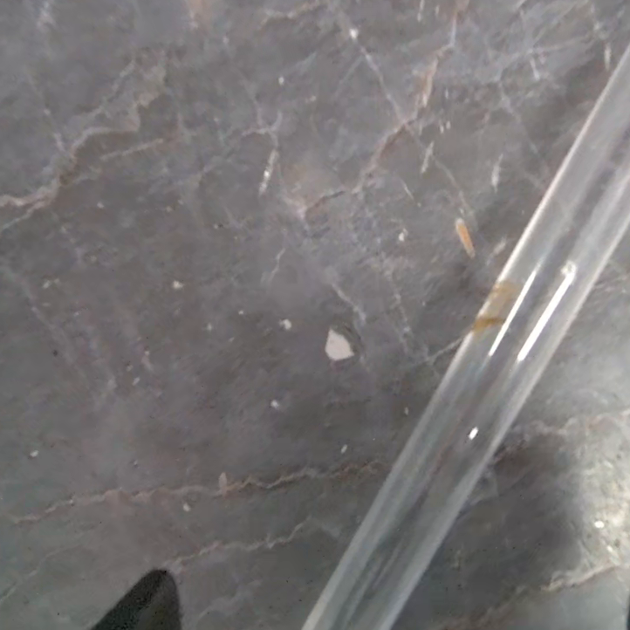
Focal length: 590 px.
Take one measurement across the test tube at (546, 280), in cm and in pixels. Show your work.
True size ≈ 1.6 cm
Edges: (509, 259), (583, 301)
Size in pixels = √((583 − 509)² + (301 − 259)²) = 85 px
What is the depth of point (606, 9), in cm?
10.7
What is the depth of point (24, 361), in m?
0.113
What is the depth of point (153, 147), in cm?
11.0
